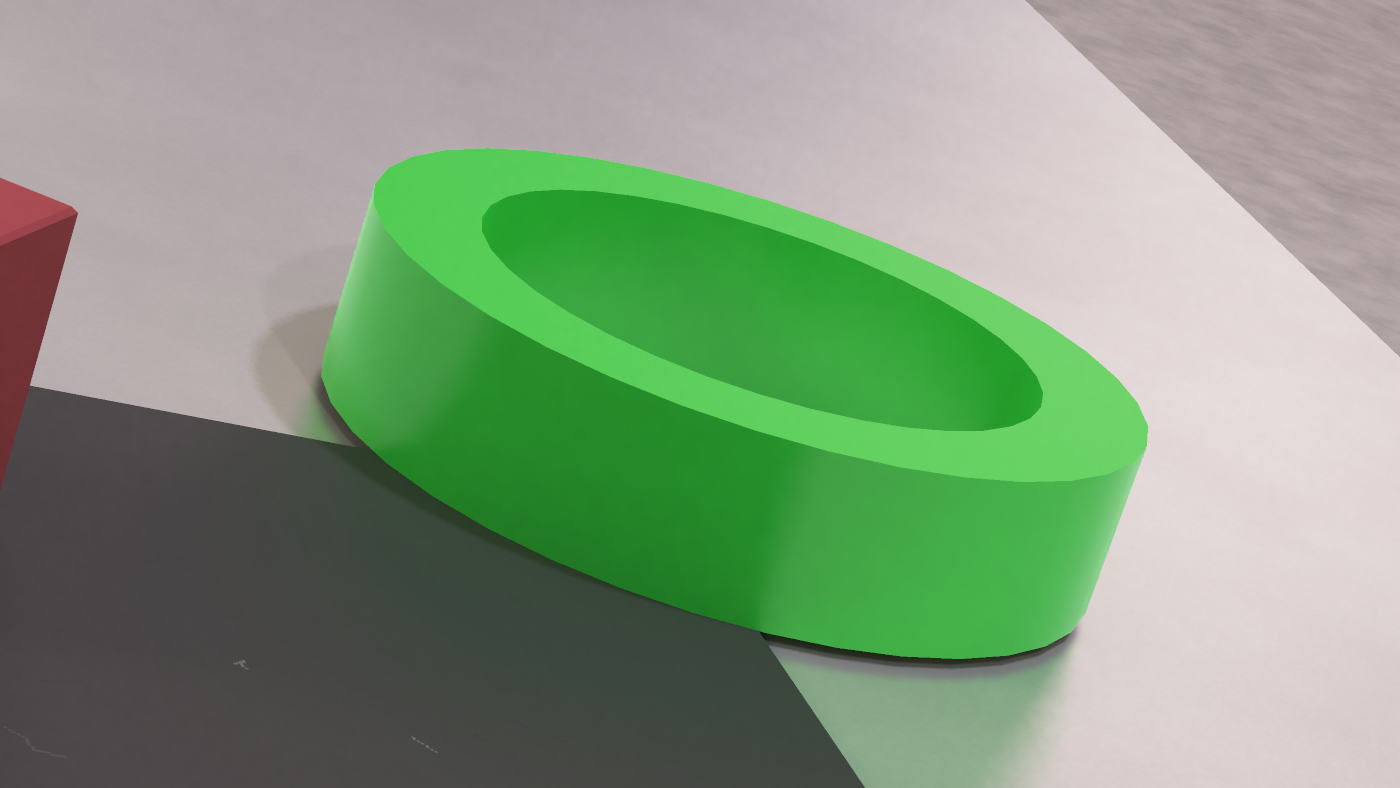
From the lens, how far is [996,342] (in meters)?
0.566

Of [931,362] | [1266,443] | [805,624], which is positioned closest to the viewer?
[805,624]

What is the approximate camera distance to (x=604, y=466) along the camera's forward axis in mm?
500

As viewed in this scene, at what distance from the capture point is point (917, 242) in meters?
0.702

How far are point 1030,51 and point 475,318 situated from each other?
385 mm

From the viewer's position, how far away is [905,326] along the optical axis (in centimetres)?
57.8

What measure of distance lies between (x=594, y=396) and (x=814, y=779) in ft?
0.194

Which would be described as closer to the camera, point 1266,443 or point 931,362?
point 931,362

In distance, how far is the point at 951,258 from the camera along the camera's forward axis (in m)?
0.699

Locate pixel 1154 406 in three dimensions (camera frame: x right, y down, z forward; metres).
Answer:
(0.070, 0.002, 0.654)

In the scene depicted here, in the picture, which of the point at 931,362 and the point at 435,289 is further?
the point at 931,362

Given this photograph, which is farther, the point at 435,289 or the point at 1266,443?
the point at 1266,443

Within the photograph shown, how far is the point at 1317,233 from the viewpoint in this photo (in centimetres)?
364.2

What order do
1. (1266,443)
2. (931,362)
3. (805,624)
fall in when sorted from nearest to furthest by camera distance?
(805,624), (931,362), (1266,443)

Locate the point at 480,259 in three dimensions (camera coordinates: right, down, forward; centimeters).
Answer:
(-2.7, -1.7, 52.5)

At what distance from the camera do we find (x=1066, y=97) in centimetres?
84.4

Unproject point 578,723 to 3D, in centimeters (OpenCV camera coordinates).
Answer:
(-1.3, 3.6, 46.0)

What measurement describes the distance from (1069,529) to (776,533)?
4.2cm

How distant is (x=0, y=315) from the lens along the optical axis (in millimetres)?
440

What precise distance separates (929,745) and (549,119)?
9.24 inches

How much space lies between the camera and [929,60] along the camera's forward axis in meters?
0.837

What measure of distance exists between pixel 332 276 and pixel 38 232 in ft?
0.478
